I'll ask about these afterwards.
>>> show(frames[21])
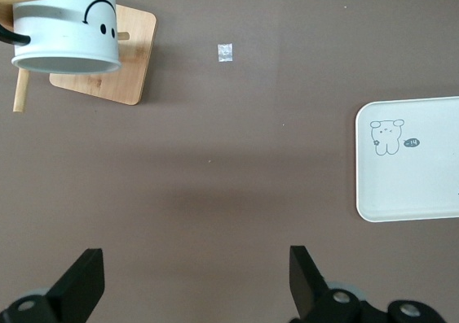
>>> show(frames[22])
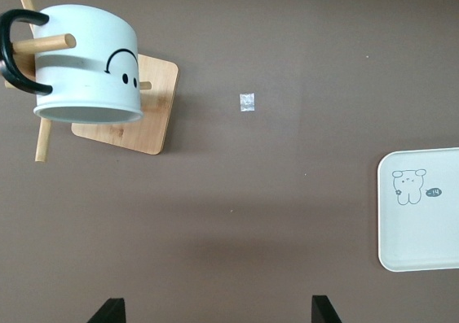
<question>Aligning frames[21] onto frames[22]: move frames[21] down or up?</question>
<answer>down</answer>
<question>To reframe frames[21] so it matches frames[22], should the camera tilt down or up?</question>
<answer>up</answer>
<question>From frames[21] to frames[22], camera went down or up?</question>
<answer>up</answer>
